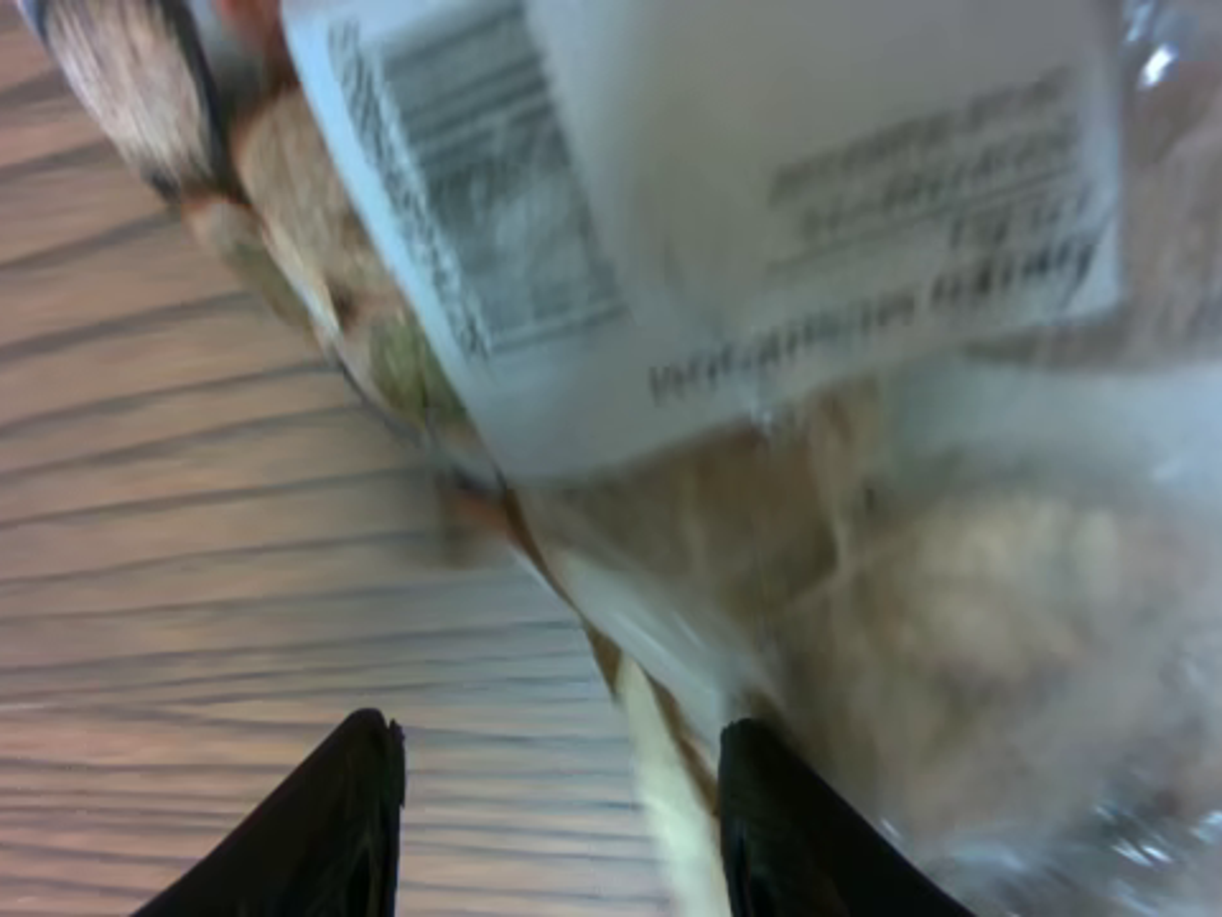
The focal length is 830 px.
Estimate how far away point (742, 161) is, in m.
0.084
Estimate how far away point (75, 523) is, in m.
0.115
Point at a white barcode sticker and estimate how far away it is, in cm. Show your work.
Location: (716, 202)
Endpoints: (375, 239), (1116, 239)
Apparent size = 1116 - 375 = 741 px
True size ≈ 7.7 cm
Distance = focal length × true size / apparent size = 830 × 7.7 / 741 = 8.6 cm
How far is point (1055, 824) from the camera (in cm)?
11.0
